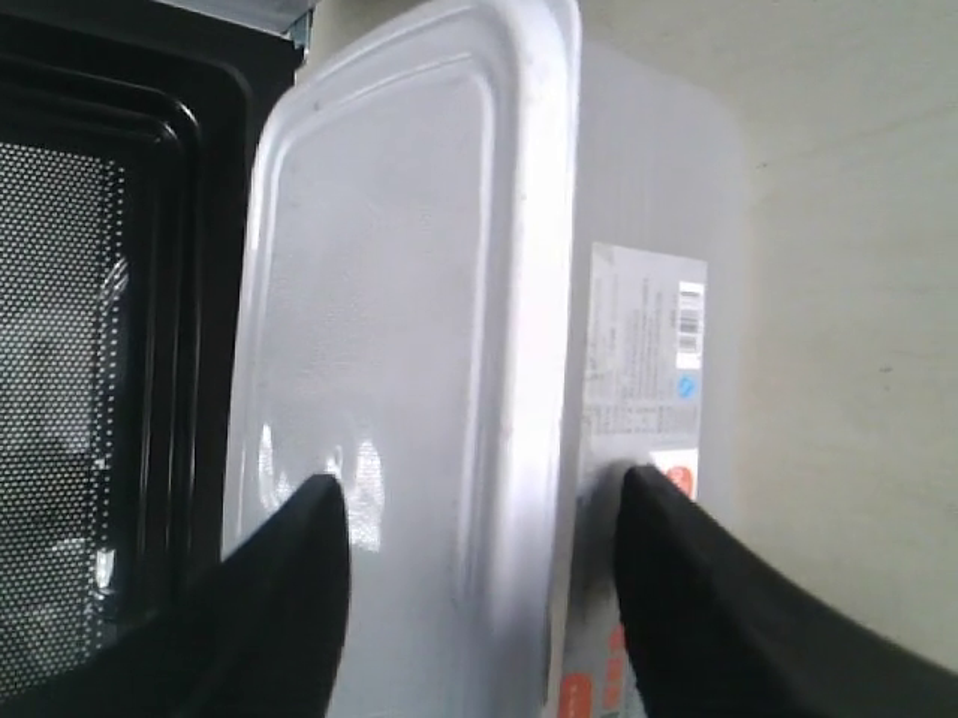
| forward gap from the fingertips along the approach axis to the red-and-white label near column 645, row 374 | 2.1 cm |
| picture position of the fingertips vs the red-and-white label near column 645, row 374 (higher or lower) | lower |
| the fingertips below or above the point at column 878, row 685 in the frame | above |
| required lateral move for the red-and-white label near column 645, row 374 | right |
